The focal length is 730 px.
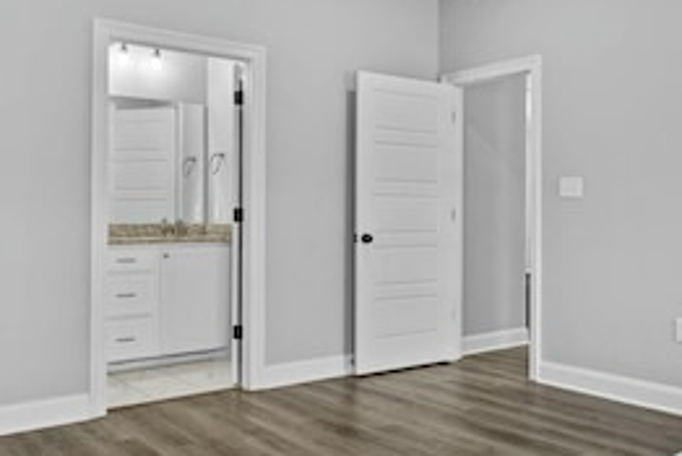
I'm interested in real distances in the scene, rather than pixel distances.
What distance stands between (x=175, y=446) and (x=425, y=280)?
2199 mm

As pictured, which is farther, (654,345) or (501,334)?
(501,334)

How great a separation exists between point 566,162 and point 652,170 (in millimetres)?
644

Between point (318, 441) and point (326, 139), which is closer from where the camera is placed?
point (318, 441)

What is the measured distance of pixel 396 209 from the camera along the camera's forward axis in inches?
203

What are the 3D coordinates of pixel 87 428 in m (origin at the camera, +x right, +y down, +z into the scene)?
(-1.23, 1.01, 4.08)

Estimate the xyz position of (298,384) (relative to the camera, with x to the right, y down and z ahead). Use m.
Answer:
(-0.22, 0.99, 4.86)

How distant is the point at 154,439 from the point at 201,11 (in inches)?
95.4

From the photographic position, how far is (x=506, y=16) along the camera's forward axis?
16.2 ft

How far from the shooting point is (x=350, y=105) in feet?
16.8

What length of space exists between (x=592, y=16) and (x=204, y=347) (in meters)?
3.74

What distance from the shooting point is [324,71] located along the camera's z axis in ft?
16.5

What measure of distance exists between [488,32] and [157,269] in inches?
116

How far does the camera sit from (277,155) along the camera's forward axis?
4846 mm

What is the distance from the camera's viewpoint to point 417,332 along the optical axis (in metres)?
5.25

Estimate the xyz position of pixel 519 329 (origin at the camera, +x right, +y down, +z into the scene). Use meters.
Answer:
(1.55, 0.86, 6.09)

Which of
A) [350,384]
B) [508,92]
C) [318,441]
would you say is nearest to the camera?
[318,441]

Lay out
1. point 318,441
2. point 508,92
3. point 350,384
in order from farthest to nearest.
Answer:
point 508,92, point 350,384, point 318,441

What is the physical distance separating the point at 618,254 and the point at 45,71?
3.28 m

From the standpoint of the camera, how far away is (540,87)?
4.64 m

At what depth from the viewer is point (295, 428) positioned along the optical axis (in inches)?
152

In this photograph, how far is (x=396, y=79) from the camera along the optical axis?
5.10 meters

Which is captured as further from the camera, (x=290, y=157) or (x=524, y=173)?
(x=524, y=173)
